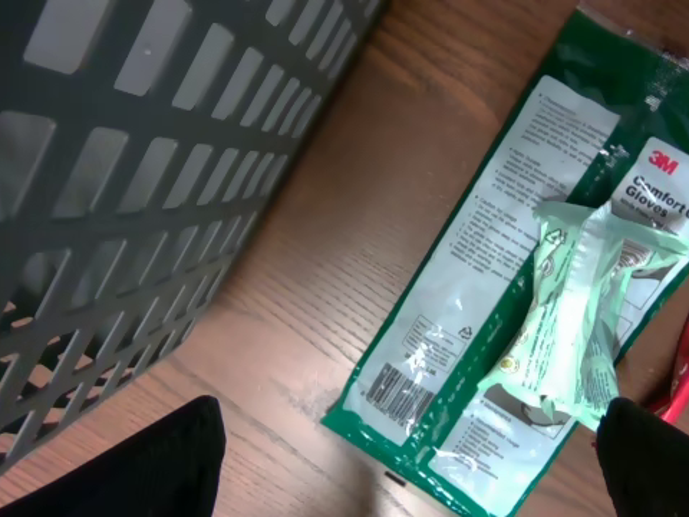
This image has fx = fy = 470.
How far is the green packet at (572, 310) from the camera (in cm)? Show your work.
Actual size ~ 11.7 cm
Edge pixels: (527, 407), (617, 216)
Apparent size = sqrt((617 - 527)**2 + (407 - 216)**2) = 211 px
Depth = focal length * actual size / apparent size = 470 * 11.7 / 211 = 26.1 cm
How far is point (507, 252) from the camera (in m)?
0.275
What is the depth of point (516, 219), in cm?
27.2
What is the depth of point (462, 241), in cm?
28.1
